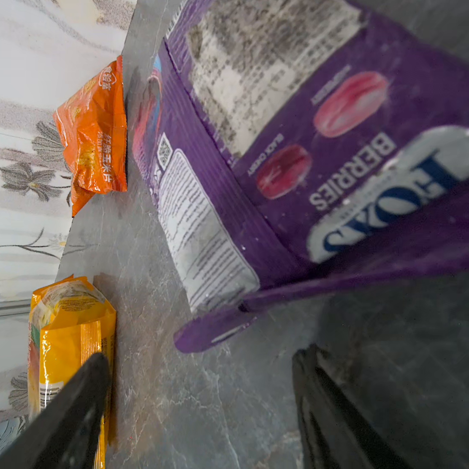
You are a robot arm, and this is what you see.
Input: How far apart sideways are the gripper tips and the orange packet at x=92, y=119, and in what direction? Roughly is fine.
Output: I'd say 4 in to the left.
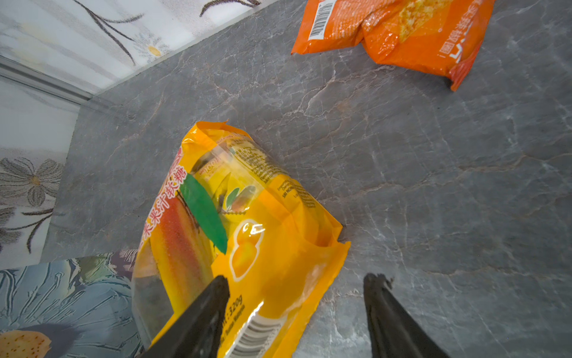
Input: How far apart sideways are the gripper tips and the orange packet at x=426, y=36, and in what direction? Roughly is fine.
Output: I'd say 3 in to the right.
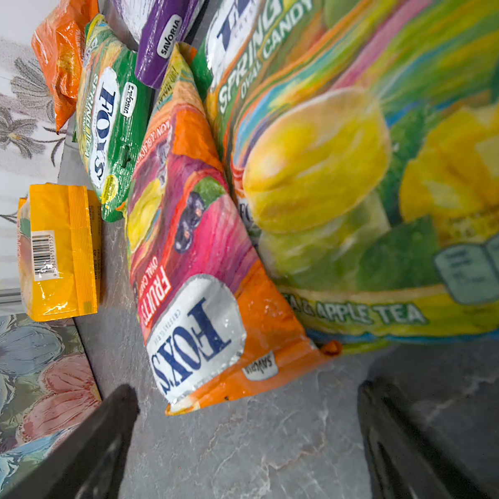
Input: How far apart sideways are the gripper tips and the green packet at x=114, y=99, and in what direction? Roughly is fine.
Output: I'd say 4 in to the left.
